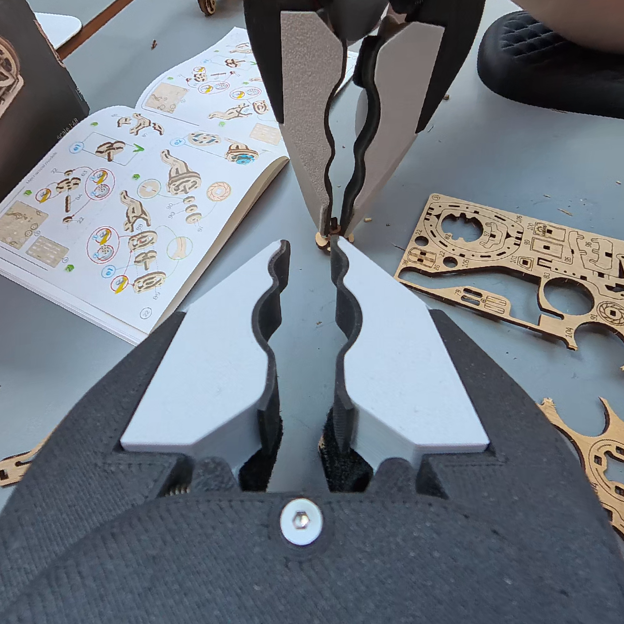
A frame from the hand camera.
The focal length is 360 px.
Of the two, the open instruction booklet seen at (x=118, y=207) and point (x=253, y=112), the one nearest the camera is the open instruction booklet seen at (x=118, y=207).
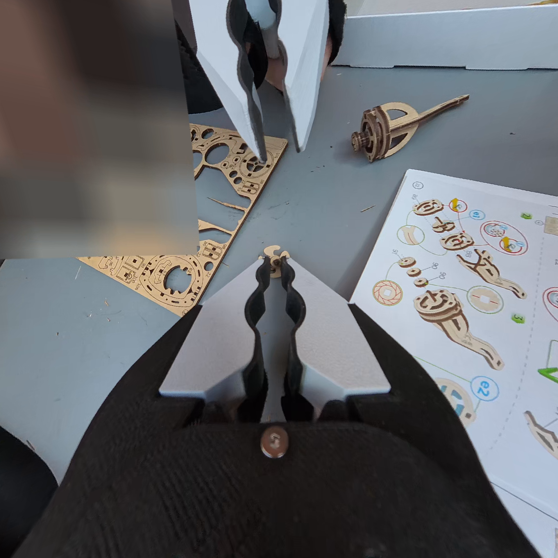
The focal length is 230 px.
Of the two, the open instruction booklet seen at (x=468, y=286) and the punched plywood sheet seen at (x=223, y=169), the one nearest the camera is the open instruction booklet.
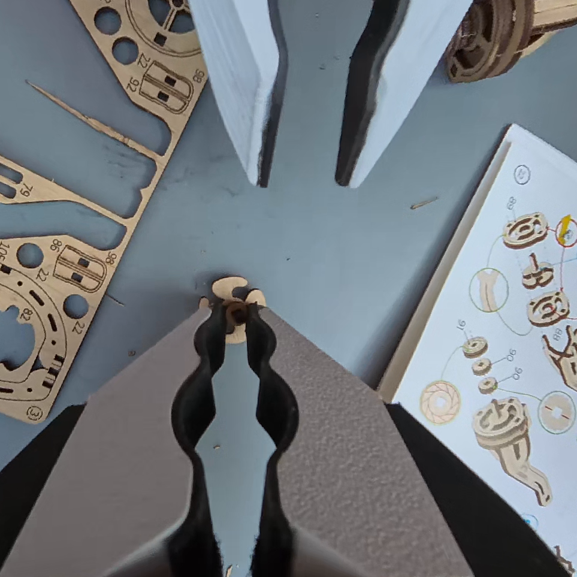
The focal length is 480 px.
Of the two, point (x=31, y=256) and point (x=550, y=485), the one nearest the camera is point (x=31, y=256).
